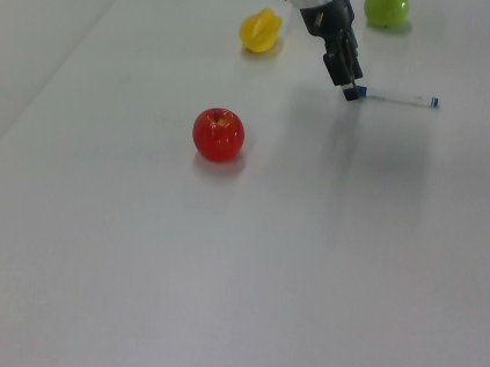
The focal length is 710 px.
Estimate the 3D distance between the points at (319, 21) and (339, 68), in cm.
7.9
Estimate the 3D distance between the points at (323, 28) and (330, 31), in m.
0.01
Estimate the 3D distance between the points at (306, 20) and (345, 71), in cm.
10.0
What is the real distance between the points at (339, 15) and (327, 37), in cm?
3.9
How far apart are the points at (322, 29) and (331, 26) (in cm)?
1.5
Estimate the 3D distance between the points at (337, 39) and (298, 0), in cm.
8.7
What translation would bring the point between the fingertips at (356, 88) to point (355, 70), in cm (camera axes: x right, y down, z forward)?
0.3, -3.1, 1.8
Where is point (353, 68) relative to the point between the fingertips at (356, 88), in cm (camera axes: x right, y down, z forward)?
0.1, -3.3, 1.7
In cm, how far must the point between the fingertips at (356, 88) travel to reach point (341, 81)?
8.0
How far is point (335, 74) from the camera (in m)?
1.09
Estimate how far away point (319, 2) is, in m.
1.06
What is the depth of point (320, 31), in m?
1.09
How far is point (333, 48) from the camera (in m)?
1.09
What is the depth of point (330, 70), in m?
1.08
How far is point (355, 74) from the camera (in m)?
1.19
